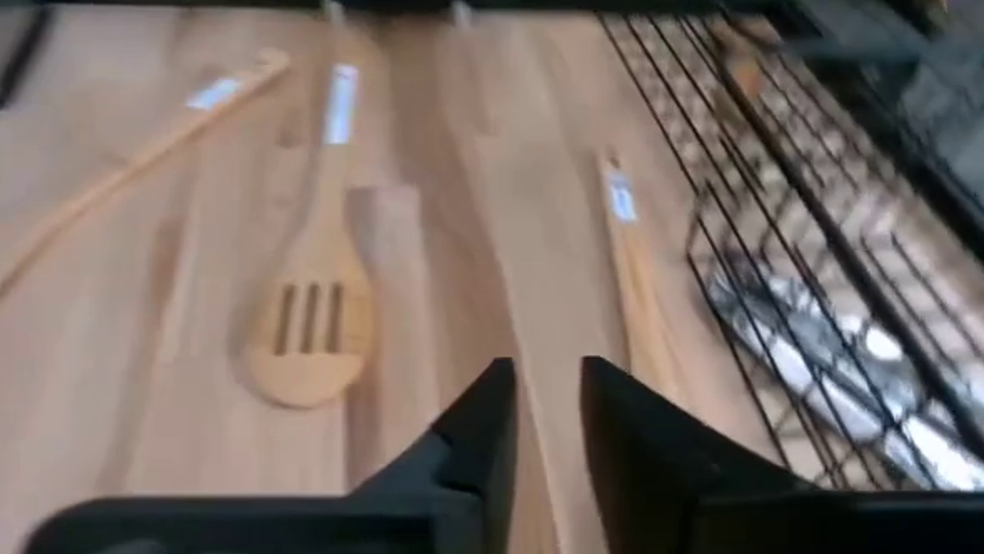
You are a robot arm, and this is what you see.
To sit in the horizontal centre of the image, should the slotted spatula seen at (309,317) move right or left? Right
Is the long spoon seen at (629,269) currently left of the gripper? (yes/no) No
